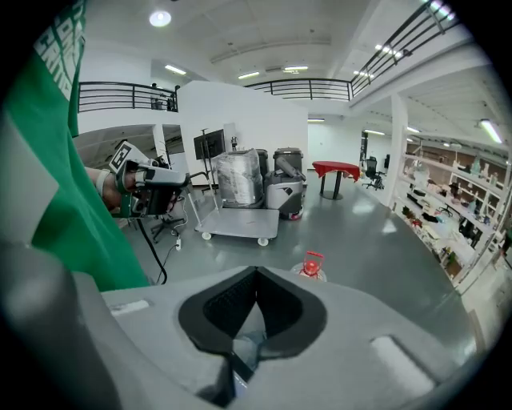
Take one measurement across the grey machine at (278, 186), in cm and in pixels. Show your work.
Actual size ≈ 54.1 cm
Edge pixels: (265, 185), (302, 190)
Apparent size = √((302 − 265)² + (190 − 185)²) = 37 px
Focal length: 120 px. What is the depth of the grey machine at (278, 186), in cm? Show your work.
Depth = focal length × actual size ÷ apparent size = 120 × 54.1 ÷ 37 = 175.5 cm
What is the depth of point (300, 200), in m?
1.748
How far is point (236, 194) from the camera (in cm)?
195.4
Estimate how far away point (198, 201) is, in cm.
154.6
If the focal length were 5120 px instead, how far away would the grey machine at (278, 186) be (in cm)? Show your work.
Depth = focal length × actual size ÷ apparent size = 5120 × 54.1 ÷ 37 = 7486.3 cm
